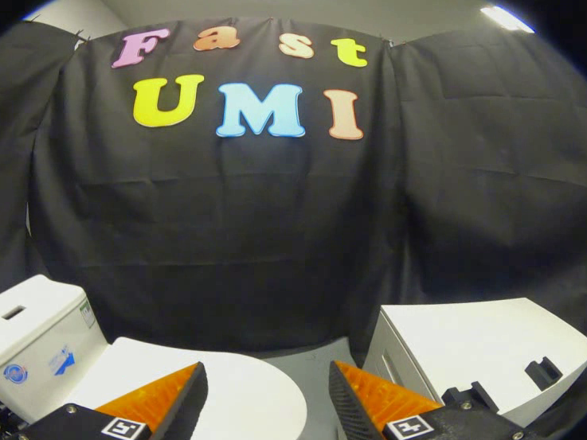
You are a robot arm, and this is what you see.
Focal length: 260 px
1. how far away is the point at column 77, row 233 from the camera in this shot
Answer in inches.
It's roughly 32 inches from the lens.
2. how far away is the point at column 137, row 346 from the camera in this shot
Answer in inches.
It's roughly 19 inches from the lens.
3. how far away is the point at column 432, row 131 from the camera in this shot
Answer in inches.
It's roughly 34 inches from the lens.
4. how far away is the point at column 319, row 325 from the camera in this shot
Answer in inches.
It's roughly 48 inches from the lens.
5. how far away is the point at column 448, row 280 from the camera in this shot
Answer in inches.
It's roughly 32 inches from the lens.
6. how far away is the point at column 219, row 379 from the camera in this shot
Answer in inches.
It's roughly 16 inches from the lens.
